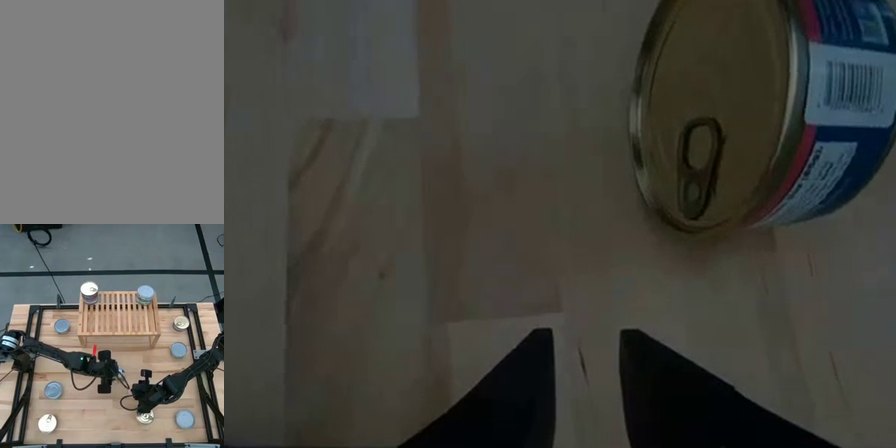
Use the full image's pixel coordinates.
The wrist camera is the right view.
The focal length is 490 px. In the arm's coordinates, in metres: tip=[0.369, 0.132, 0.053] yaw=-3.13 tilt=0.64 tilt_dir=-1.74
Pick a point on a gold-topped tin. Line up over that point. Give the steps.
Gold-topped tin: at (766, 109)
Where the gripper would land: (548, 362)
Offset right in the image ≈ 0.052 m
Offset up in the image ≈ 0.065 m
Image right, in the arm's axes = (cos(yaw), sin(yaw)) = (cos(-3.13), sin(-3.13)) = (-1.000, -0.012)
Image up, in the arm's axes = (-sin(yaw), cos(yaw)) = (0.012, -1.000)
Move = offset right × image right + offset up × image up = 0.052 × (-1.000, -0.012) + 0.065 × (0.012, -1.000) = (-0.051, -0.066) m
Goal = tip + move = (0.369, 0.132) + (-0.051, -0.066) = (0.318, 0.066) m
Length of the move = √((-0.051)² + (-0.066)²) = 0.083 m
Lined up already (within 0.02 m)? 0.083 ≥ 0.02, so no
